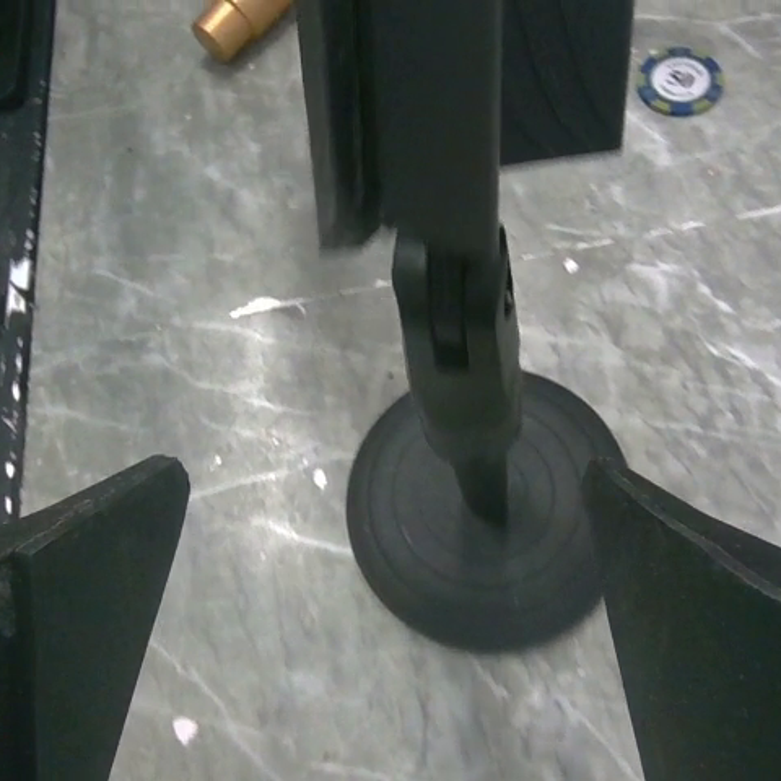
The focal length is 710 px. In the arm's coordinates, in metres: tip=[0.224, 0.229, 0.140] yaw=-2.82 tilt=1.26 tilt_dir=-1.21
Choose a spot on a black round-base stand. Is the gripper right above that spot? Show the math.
Black round-base stand: pixel (492, 584)
Going straight down, the gripper lands at: (437, 562)
Error right in the image ≈ 0.019 m
Error up in the image ≈ -0.009 m
Image right, in the arm's axes = (cos(yaw), sin(yaw)) = (cos(-2.82), sin(-2.82)) = (-0.949, -0.316)
Image up, in the arm's axes = (-sin(yaw), cos(yaw)) = (0.316, -0.949)
Move = error right · image right + error up · image up = 0.019 · (-0.949, -0.316) + (-0.009) · (0.316, -0.949) = (-0.021, 0.003) m
New position = tip + move = (0.224, 0.229) + (-0.021, 0.003) = (0.203, 0.232) m
Distance to move = √((-0.021)² + 0.003²) = 0.021 m
Lined up (within 0.02 m)? 0.021 ≥ 0.02, so no
